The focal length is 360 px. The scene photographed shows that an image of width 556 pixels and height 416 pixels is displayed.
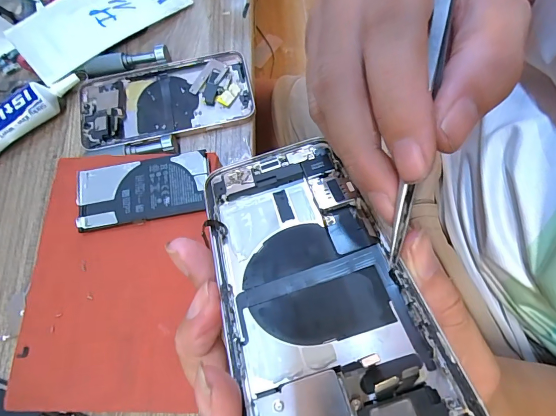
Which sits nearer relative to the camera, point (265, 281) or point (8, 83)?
point (265, 281)

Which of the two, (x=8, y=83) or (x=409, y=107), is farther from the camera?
(x=8, y=83)

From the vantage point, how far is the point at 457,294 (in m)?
0.139

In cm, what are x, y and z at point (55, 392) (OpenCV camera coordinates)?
(-12.5, 10.4, 20.2)

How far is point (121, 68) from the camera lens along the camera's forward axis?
0.320 meters

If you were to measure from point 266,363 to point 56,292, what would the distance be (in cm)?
16.3

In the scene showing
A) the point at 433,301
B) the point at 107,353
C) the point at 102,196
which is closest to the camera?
the point at 433,301

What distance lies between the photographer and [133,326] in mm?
214

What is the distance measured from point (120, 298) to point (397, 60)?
0.657 feet

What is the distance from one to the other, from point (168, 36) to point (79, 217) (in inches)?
7.80

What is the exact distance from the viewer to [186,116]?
0.999 feet

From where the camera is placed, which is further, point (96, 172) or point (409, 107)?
point (96, 172)

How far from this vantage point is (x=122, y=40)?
0.327 meters

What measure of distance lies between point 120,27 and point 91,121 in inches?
3.79

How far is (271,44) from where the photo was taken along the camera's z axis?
1245 millimetres

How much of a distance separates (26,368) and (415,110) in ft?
0.809

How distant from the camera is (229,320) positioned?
137 millimetres

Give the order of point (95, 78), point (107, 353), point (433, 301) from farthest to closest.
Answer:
point (95, 78) > point (107, 353) > point (433, 301)

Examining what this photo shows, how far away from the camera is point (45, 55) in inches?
12.31

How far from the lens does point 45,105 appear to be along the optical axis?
0.297m

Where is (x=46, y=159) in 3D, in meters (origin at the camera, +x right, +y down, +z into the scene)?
(-0.196, -0.041, 0.305)

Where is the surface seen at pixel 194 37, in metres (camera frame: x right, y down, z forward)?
(-0.078, -0.160, 0.336)

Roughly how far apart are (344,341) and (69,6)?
37.5cm
